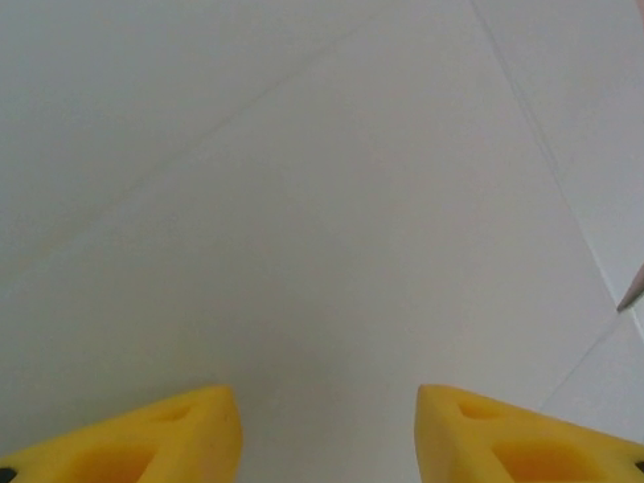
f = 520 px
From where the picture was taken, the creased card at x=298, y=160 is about 9.7 cm away.
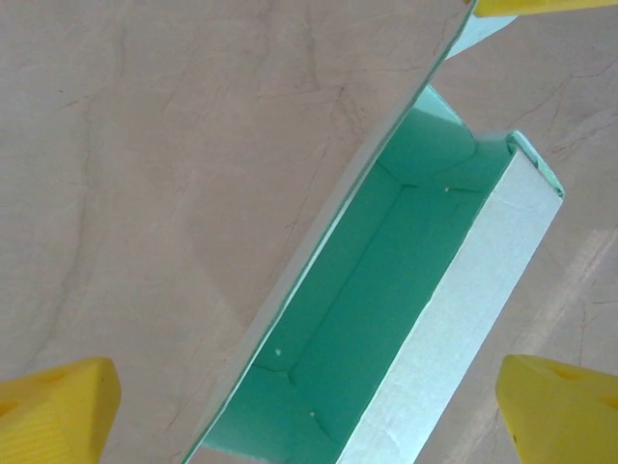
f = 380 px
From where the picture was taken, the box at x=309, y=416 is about 18.8 cm away.
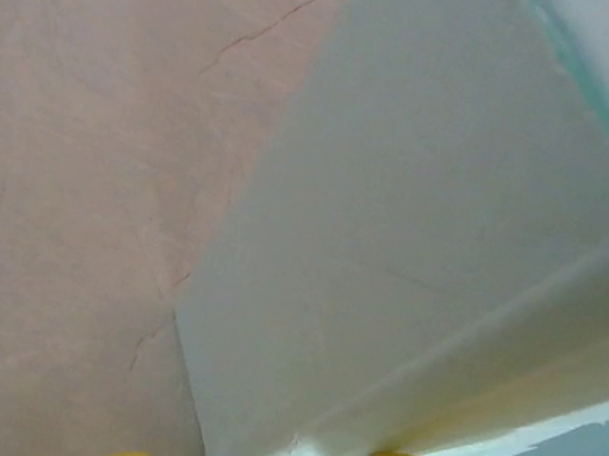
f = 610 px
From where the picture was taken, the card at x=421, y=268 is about 6.7 cm away.
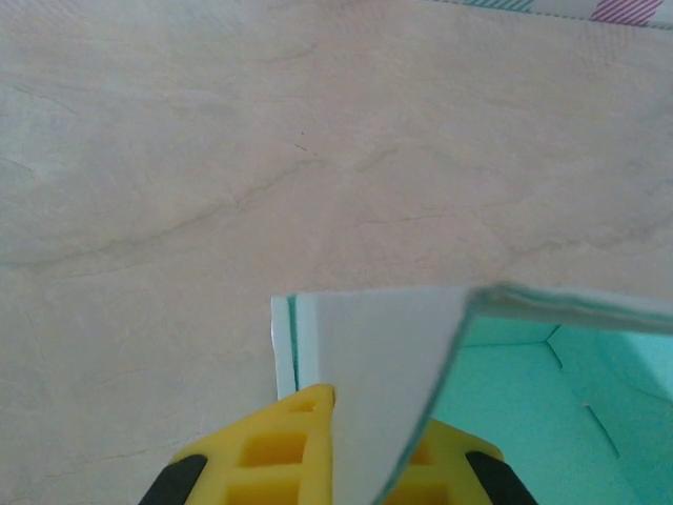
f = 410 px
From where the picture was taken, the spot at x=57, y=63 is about 29.6 cm away.
